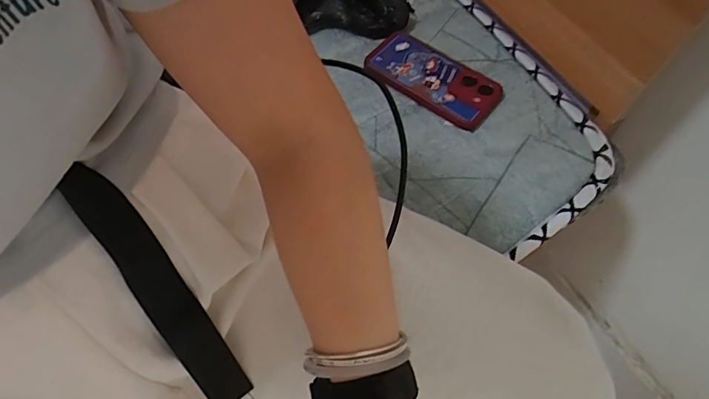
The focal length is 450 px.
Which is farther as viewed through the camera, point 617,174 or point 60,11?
point 617,174

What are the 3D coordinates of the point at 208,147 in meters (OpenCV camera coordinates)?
(-0.106, -0.037, 0.328)

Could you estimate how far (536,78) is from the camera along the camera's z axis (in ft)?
1.90

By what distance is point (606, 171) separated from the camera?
1.663 feet

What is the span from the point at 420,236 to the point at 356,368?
18.9 cm

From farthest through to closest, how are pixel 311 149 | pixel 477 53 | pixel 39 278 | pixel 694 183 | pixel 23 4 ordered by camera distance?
pixel 694 183 → pixel 477 53 → pixel 39 278 → pixel 311 149 → pixel 23 4

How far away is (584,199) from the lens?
0.49 meters

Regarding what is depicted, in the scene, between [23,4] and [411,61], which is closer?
[23,4]

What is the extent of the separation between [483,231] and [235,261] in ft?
0.91

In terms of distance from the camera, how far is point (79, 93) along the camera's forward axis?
7.98 inches

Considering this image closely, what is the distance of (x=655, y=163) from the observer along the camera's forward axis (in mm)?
675

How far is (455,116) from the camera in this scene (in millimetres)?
542

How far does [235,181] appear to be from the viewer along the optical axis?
0.33 metres

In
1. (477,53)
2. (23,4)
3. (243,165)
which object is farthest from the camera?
(477,53)

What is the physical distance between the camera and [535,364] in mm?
383

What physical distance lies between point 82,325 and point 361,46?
47.1 centimetres

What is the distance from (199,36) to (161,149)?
13.0 centimetres

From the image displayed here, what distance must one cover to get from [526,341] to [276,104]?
0.988 ft

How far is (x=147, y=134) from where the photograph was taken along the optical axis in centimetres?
30.2

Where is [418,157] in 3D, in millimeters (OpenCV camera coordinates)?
(73, -48, 516)

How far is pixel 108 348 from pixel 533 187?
42.9 centimetres

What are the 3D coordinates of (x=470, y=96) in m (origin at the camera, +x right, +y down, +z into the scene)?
(0.140, -0.124, 0.546)

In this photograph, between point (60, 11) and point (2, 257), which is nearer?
point (60, 11)
